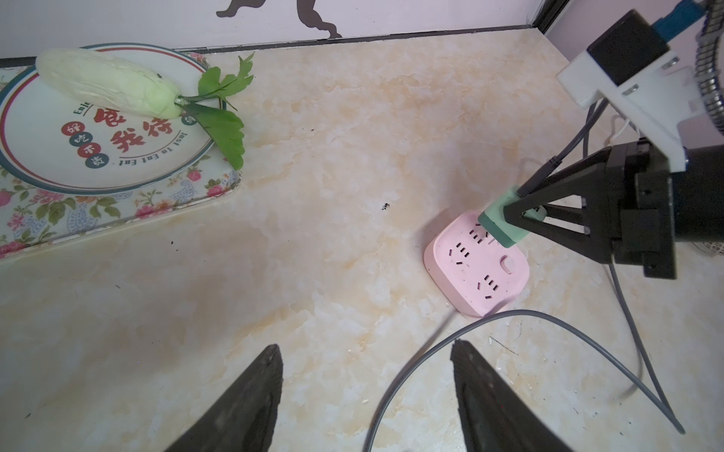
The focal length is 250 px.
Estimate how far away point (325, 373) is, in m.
0.227
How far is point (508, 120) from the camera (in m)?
0.434
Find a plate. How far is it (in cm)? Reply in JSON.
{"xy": [76, 148], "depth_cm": 25.4}
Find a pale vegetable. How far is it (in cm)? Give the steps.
Location: (96, 77)
Endpoints: (103, 106), (116, 57)
Apparent span = √((116 - 103)² + (106 - 57)²) = 51 px
Physical span ≈ 5.0 cm
Distance from the camera = focal length × physical span / apparent span = 250 × 5.0 / 51 = 24.5 cm
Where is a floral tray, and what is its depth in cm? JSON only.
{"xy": [81, 219], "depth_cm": 23.3}
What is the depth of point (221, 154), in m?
0.291
